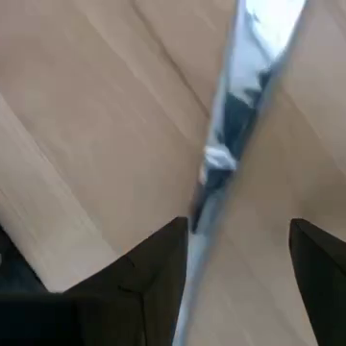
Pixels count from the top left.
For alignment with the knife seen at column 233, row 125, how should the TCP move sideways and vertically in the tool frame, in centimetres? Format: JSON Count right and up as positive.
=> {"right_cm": -0.3, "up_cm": 3.4}
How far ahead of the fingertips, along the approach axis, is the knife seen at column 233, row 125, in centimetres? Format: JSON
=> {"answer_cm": 1.1}
